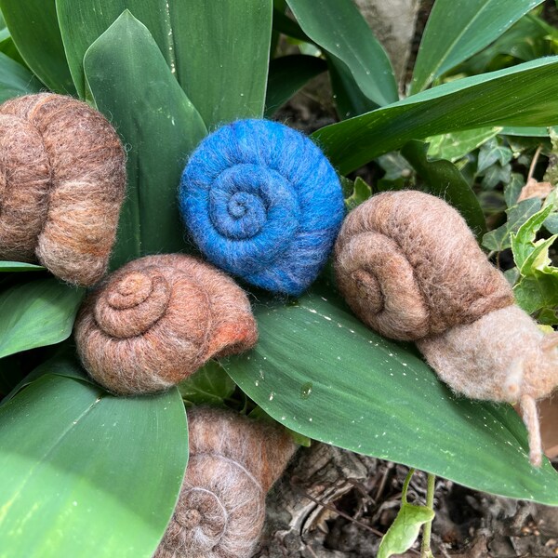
Q1. which is deeper the spot at pixel 50,49 or the brown felted snail shell located at 160,323
(A) the brown felted snail shell located at 160,323 (B) the spot at pixel 50,49
A1. (B) the spot at pixel 50,49

Q2. which is deeper the spot at pixel 208,378 or the spot at pixel 65,262
(A) the spot at pixel 65,262 (B) the spot at pixel 208,378
A2. (B) the spot at pixel 208,378

Q3. How far into the scene is the blue felted snail shell located at 262,204, counting from the camera?
(A) 36.5 cm (B) 19.5 cm (C) 68.2 cm
A3. (A) 36.5 cm

Q4. Can you tell how far the broad green leaf located at 145,134 is from the camera?
(A) 38.8 cm (B) 24.6 cm (C) 61.2 cm (D) 15.6 cm
A4. (A) 38.8 cm

Q5. What's the range from the camera to the spot at pixel 239,256?
(A) 61.0 cm (B) 13.7 cm (C) 22.6 cm (D) 37.1 cm
A5. (D) 37.1 cm

